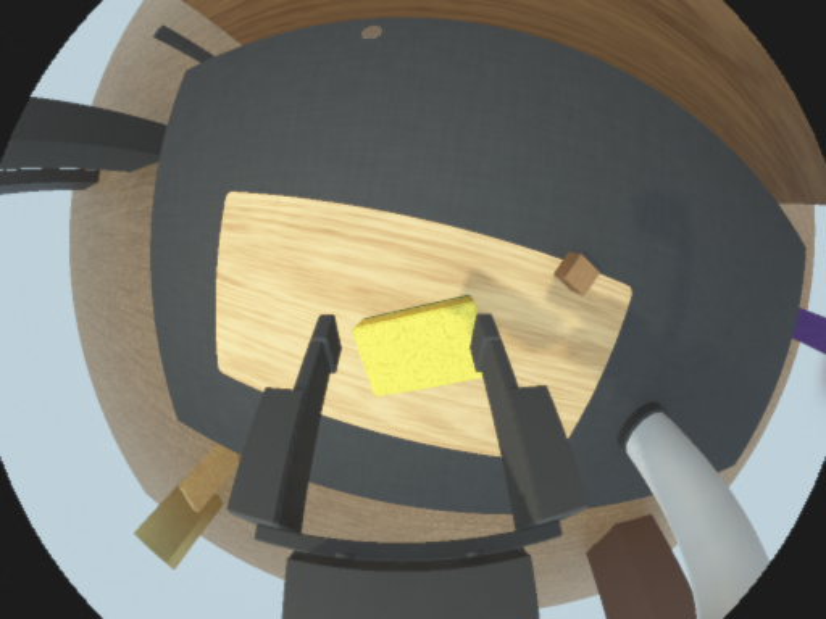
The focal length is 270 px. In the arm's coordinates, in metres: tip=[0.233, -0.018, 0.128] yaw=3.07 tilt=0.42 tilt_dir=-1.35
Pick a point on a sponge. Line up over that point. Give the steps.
Sponge: at (418, 345)
Spot straight below the gripper: (423, 289)
Error right in the picture: about -0.001 m
Error up in the picture: about -0.045 m
Picture right, in the arm's axes = (cos(yaw), sin(yaw)) = (cos(3.07), sin(3.07)) = (-0.997, 0.072)
Picture up, in the arm's axes = (-sin(yaw), cos(yaw)) = (-0.072, -0.997)
Move = error right * picture right + error up * picture up = -0.001 * (-0.997, 0.072) + (-0.045) * (-0.072, -0.997) = (0.004, 0.045) m
New position = tip + move = (0.233, -0.018) + (0.004, 0.045) = (0.237, 0.027) m
Length of the move = sqrt(0.004^2 + 0.045^2) = 0.045 m
Lined up already (within 0.02 m)? 0.045 >= 0.02, so no
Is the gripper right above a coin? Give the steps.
Coin: at (371, 33)
Spot straight below the gripper: (423, 289)
Error right in the picture: about -0.059 m
Error up in the picture: about 0.305 m
Picture right, in the arm's axes = (cos(yaw), sin(yaw)) = (cos(3.07), sin(3.07)) = (-0.997, 0.072)
Picture up, in the arm's axes = (-sin(yaw), cos(yaw)) = (-0.072, -0.997)
Move = error right * picture right + error up * picture up = -0.059 * (-0.997, 0.072) + 0.305 * (-0.072, -0.997) = (0.037, -0.308) m
New position = tip + move = (0.233, -0.018) + (0.037, -0.308) = (0.270, -0.326) m
Length of the move = sqrt(0.037^2 + (-0.308)^2) = 0.310 m
Lined up (within 0.02 m)? 0.310 >= 0.02, so no
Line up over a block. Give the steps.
Block: at (576, 273)
Spot straight below the gripper: (423, 289)
Error right in the picture: about 0.143 m
Error up in the picture: about 0.024 m
Picture right, in the arm's axes = (cos(yaw), sin(yaw)) = (cos(3.07), sin(3.07)) = (-0.997, 0.072)
Picture up, in the arm's axes = (-sin(yaw), cos(yaw)) = (-0.072, -0.997)
Move = error right * picture right + error up * picture up = 0.143 * (-0.997, 0.072) + 0.024 * (-0.072, -0.997) = (-0.144, -0.014) m
New position = tip + move = (0.233, -0.018) + (-0.144, -0.014) = (0.089, -0.032) m
Length of the move = sqrt((-0.144)^2 + (-0.014)^2) = 0.145 m
Lined up already (within 0.02 m)? 0.145 >= 0.02, so no
